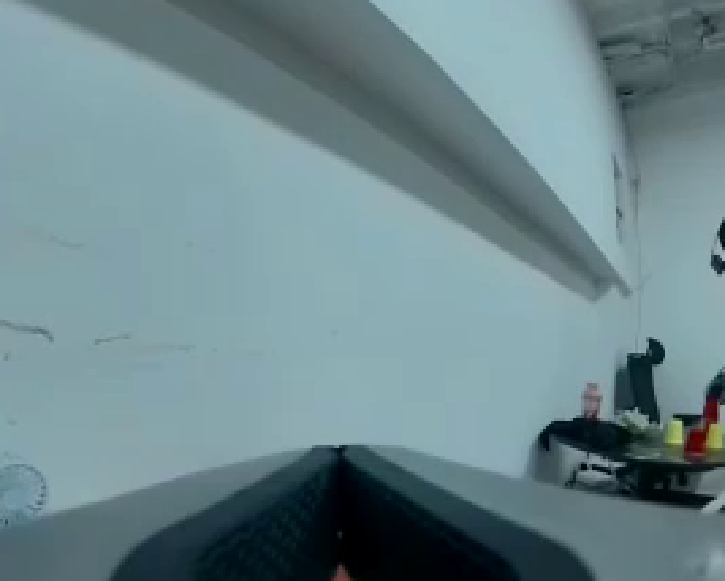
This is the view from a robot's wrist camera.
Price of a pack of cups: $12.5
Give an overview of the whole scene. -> A large white wall with a few dark scuff marks fills most of the view, with a long ledge or beam running diagonally across it. Dark gripper jaws are at the bottom, and on the right a dark table holds red and yellow cups, a black cloth-like item and other objects.
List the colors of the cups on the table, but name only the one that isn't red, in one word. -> Yellow
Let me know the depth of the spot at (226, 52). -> 49.5 cm
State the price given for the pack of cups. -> The pack of cups costs $12.5.
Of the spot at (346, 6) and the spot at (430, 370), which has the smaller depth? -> the spot at (346, 6)
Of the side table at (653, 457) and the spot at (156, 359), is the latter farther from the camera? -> no
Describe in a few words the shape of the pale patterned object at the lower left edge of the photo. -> Round, like a disc
